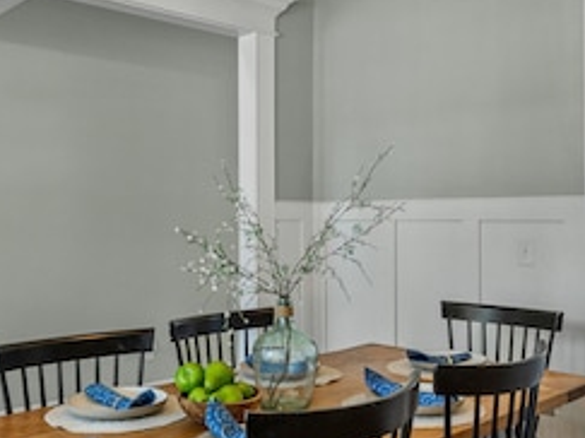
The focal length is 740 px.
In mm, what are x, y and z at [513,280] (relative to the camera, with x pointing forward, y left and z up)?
(3399, -1010, -281)

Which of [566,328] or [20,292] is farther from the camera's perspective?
[20,292]

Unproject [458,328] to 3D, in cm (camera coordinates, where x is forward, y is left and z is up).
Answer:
(369, -82, -55)

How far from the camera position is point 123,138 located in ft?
16.1

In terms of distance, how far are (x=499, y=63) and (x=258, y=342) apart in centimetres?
216

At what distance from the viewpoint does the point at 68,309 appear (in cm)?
467

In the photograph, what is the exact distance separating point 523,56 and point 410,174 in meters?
0.80

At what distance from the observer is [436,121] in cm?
371

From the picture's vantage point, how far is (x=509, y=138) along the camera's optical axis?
11.3ft

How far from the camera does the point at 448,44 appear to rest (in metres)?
3.67

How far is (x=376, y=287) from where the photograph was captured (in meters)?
3.97

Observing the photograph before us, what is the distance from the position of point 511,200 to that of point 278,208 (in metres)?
1.31

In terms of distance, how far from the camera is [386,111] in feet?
12.9

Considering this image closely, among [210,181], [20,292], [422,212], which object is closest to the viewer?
[422,212]

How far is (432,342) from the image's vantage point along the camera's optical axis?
3.71 m

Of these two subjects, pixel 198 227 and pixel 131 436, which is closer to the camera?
pixel 131 436

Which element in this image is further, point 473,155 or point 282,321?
point 473,155

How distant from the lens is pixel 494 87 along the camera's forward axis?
3490mm

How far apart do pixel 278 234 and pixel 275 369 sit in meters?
2.28

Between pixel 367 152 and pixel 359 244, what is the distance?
499 mm

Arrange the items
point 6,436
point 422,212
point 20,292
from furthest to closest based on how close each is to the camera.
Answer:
point 20,292 > point 422,212 > point 6,436

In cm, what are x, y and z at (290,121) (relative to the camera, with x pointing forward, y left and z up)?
(420, 1, 55)

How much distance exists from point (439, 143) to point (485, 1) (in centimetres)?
70
